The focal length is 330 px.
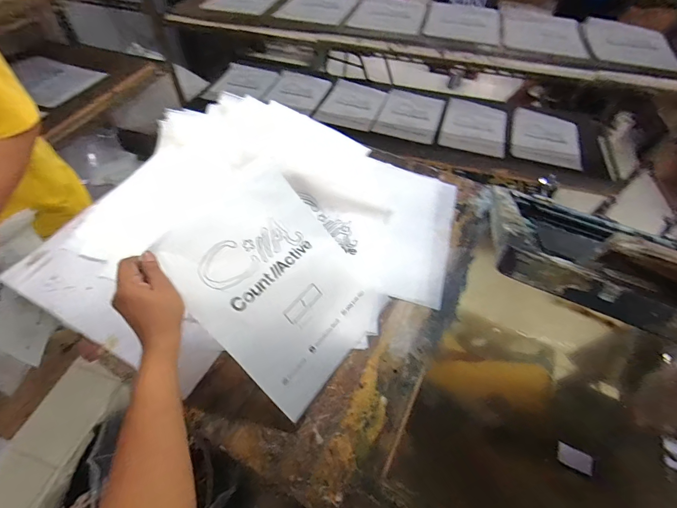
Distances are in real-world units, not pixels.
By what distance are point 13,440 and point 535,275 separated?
1758 mm

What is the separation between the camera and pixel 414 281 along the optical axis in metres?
0.653

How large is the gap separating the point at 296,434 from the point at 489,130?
1543mm

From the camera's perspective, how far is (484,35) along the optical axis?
4.095ft

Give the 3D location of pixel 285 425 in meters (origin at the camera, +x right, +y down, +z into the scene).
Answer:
(-0.079, 0.253, 0.490)

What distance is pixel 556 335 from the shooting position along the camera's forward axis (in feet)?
3.871

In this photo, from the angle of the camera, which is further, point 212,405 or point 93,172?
point 93,172

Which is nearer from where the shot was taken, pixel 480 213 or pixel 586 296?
pixel 586 296

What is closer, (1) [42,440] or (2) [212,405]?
(2) [212,405]

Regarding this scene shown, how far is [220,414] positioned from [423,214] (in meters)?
0.549

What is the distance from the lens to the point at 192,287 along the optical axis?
18.61 inches

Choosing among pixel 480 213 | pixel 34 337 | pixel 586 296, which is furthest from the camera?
pixel 34 337

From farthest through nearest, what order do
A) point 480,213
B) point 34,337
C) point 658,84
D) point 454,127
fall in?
point 454,127 → point 658,84 → point 34,337 → point 480,213

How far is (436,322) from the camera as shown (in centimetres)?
59.9

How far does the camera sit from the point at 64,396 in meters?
1.275

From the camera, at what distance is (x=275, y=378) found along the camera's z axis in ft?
1.605

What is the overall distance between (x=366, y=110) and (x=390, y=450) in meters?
1.505

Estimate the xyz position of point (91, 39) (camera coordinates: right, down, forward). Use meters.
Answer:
(-1.165, -1.012, 1.559)

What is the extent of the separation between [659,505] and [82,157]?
226.9 cm

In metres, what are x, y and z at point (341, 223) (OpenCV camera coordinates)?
(0.007, -0.065, 0.710)

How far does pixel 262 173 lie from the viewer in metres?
0.700

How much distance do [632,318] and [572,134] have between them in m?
1.571

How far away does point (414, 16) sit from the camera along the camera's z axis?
1375 mm
